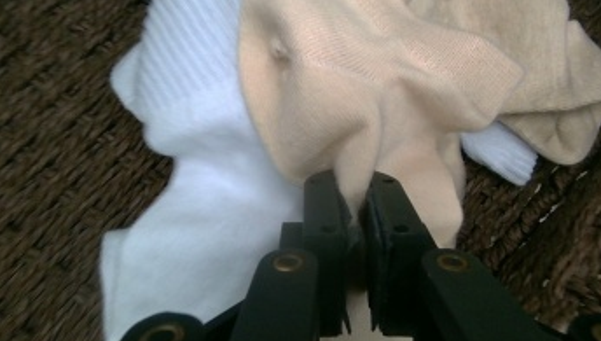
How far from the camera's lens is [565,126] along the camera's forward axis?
16.7cm

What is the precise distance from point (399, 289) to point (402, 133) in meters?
0.064

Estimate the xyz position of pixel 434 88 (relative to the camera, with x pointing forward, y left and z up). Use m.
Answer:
(0.116, -0.041, 0.025)

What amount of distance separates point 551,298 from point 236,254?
0.115 metres

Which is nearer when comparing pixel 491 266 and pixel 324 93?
pixel 324 93

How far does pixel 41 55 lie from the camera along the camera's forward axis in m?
0.152

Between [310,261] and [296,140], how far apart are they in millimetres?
51

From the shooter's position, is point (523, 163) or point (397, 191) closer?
point (397, 191)

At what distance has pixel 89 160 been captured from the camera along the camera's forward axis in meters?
0.152

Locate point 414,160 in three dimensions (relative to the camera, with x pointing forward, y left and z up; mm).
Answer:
(133, -40, 4)

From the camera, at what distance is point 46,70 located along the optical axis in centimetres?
15.2

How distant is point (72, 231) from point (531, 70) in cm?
19.7

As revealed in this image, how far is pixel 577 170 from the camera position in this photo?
0.180 meters

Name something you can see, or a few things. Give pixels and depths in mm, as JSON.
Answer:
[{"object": "white sock", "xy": [196, 187], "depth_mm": 138}, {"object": "beige sock", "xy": [379, 74], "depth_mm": 114}]

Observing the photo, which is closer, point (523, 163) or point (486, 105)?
point (486, 105)

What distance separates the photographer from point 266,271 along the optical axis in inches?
2.73

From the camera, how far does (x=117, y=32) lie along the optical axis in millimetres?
159

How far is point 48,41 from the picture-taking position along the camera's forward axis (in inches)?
6.02
